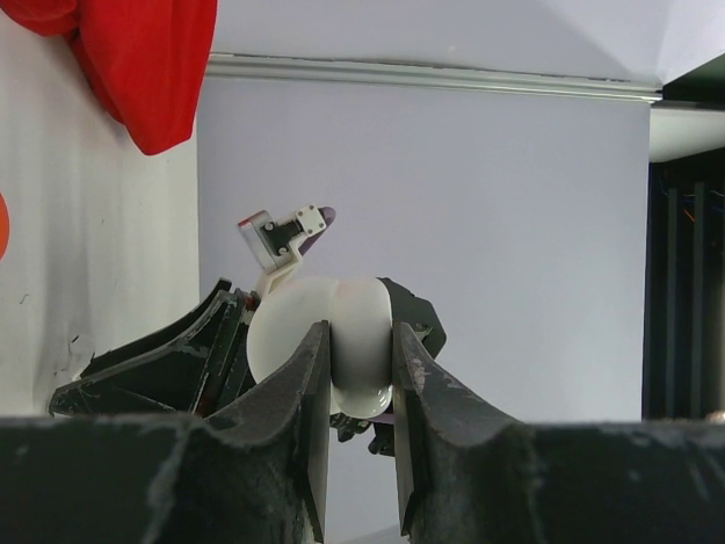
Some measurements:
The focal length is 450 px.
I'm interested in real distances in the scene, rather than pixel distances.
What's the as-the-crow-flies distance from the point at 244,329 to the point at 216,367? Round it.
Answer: 3 centimetres
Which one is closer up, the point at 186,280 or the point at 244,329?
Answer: the point at 244,329
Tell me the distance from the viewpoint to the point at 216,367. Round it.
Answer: 29 centimetres
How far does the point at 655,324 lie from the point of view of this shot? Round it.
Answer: 216 centimetres
